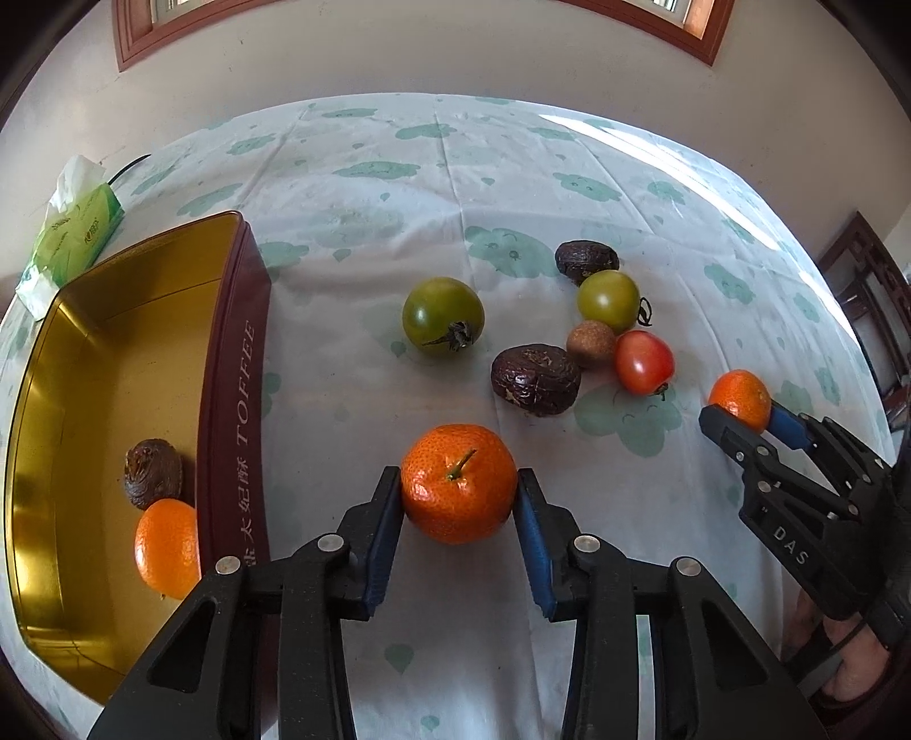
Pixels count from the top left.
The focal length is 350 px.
Input: Imagine someone sliding the small brown fruit @ (591, 343) over to the gold toffee tin @ (234, 365). Right or left, in the image?
A. left B. right
Output: A
Input: From the red tomato @ (645, 362), in which camera directions and by how much does the orange mandarin @ (459, 481) lie? Left/right, up/down, forward/back please.
A. right: 9 centimeters, down: 4 centimeters, back: 5 centimeters B. left: 9 centimeters, up: 4 centimeters, back: 5 centimeters C. right: 9 centimeters, up: 4 centimeters, back: 5 centimeters D. left: 9 centimeters, down: 4 centimeters, back: 5 centimeters
Output: D
Input: Toward the orange mandarin in the image: is the small brown fruit @ (591, 343) moved up or down?
A. down B. up
Output: A
Input: Can you confirm whether the orange mandarin is wider than 2 centimeters?
A. No B. Yes
Output: B
Input: Up or down in the image: which way must the gold toffee tin @ (234, 365) move to reach the orange mandarin?
A. down B. up
Output: A
Input: The small brown fruit @ (591, 343) is the goal; which way does the orange mandarin move relative to the camera: farther or closer?
A. closer B. farther
Output: B
